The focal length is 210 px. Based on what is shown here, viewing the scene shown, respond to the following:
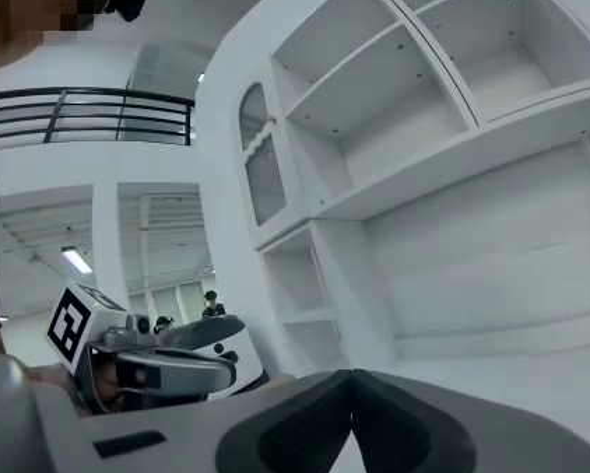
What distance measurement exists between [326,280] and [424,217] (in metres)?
0.342

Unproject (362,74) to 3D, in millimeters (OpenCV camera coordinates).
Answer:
(151, -431, 474)

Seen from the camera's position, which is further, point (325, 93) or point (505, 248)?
point (325, 93)

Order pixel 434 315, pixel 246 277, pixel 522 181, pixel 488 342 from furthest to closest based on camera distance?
pixel 246 277 → pixel 434 315 → pixel 488 342 → pixel 522 181

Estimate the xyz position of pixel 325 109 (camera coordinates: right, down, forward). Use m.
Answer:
(0.074, -0.383, 0.597)

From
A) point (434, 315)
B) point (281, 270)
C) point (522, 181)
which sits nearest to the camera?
point (522, 181)

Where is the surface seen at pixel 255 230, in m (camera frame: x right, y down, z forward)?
(-0.135, -0.022, 0.732)

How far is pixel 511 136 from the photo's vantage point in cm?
23.5

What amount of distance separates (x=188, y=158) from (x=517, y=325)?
2.789m

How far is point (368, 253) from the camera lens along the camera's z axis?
0.645m

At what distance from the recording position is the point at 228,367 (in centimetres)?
17.2

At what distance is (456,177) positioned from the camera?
42.0cm

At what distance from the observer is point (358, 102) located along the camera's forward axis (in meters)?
0.578

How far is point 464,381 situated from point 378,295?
35.4 cm

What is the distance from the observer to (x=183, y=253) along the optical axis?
13.952 feet

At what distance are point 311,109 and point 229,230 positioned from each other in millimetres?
1185

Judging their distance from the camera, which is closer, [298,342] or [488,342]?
[488,342]

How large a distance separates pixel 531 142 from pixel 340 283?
1.822 feet

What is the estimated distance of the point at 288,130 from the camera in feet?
1.956

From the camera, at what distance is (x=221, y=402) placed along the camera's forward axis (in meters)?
0.063

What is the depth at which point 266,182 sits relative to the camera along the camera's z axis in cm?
68.9

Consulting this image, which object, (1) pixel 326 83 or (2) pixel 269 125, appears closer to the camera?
(1) pixel 326 83

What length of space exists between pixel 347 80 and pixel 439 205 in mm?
424
